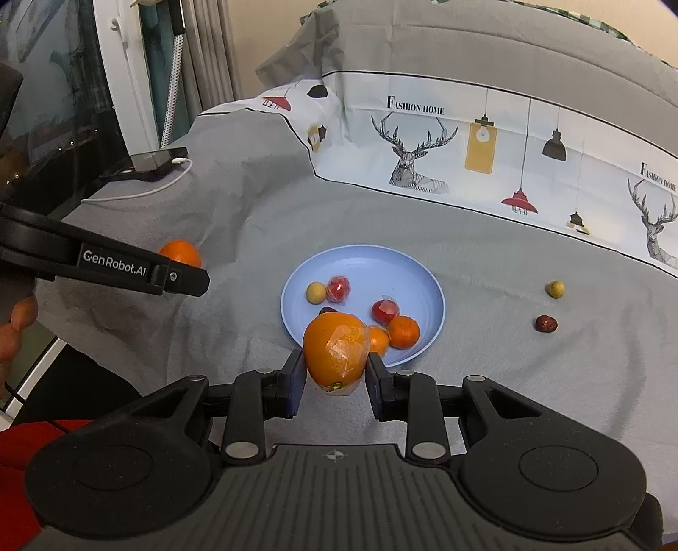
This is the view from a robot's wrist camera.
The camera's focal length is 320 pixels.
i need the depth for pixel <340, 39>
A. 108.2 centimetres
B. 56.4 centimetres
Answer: B
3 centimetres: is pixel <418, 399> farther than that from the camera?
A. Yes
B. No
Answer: A
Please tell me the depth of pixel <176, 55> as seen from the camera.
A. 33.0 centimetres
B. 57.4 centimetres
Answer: B
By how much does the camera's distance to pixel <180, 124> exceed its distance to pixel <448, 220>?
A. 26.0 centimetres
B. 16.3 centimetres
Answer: A
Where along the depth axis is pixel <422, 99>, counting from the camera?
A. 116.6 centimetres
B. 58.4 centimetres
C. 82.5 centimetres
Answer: B
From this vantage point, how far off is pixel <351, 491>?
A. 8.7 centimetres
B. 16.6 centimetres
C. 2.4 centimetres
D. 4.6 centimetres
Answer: D
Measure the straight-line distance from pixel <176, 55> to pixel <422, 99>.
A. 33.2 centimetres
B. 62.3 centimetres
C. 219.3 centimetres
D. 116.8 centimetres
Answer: B
